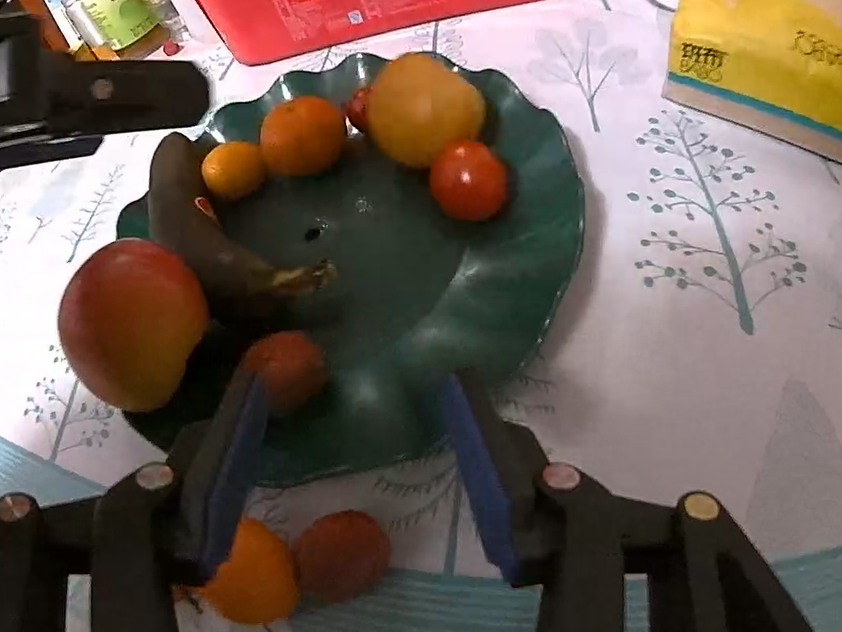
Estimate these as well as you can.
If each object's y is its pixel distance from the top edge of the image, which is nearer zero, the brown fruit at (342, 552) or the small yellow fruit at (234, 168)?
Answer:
the small yellow fruit
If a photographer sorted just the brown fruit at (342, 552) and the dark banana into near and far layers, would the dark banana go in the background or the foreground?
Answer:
the background
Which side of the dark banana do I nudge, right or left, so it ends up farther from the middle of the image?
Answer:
right
